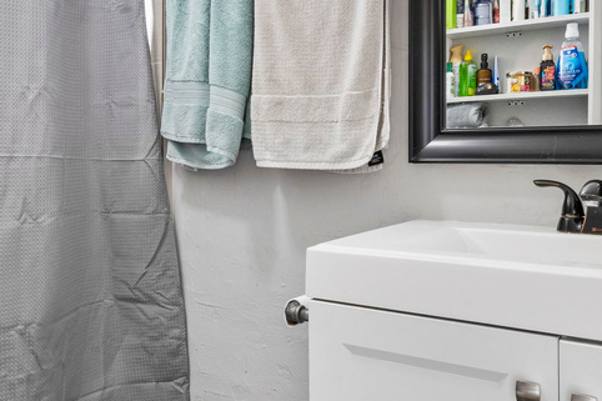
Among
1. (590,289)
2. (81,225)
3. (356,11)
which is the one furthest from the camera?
(81,225)

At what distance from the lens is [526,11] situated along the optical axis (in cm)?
119

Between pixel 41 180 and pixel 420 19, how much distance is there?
0.87 meters

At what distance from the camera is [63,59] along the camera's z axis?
1.45 metres

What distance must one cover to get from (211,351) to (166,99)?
0.64 m

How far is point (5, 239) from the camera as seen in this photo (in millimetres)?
1332

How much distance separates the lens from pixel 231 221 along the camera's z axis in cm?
159

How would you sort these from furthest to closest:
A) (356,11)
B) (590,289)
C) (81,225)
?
(81,225), (356,11), (590,289)

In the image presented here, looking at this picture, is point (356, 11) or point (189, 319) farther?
point (189, 319)

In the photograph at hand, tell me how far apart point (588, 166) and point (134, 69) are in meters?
1.05

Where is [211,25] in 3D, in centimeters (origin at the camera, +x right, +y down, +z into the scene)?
(-20, -40, 144)

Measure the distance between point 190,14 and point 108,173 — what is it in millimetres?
432

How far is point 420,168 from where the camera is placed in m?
1.34

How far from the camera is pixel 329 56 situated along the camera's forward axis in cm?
132

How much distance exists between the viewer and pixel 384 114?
1285 millimetres

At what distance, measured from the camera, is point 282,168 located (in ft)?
4.65

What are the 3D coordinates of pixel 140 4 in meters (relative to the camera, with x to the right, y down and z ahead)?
(-0.41, -0.50, 1.60)

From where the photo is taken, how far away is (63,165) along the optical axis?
144 centimetres

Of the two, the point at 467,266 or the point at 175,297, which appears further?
the point at 175,297

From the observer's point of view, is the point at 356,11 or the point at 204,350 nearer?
the point at 356,11

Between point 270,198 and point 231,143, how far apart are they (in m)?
0.18

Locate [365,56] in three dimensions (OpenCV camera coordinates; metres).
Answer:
(0.12, -0.28, 1.27)

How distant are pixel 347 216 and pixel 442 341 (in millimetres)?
570
